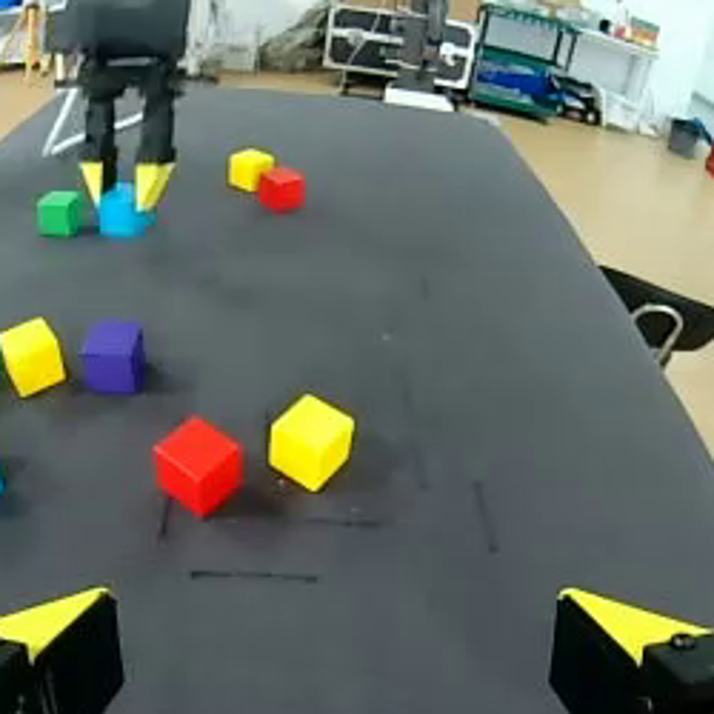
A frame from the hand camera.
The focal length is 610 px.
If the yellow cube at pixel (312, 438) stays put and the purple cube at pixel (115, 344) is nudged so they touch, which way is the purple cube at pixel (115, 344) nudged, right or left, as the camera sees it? right
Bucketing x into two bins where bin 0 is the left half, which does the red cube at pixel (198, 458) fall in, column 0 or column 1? column 0
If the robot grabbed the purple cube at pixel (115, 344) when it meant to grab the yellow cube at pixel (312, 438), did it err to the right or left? left
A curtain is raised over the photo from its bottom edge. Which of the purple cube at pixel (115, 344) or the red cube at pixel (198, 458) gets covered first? the red cube
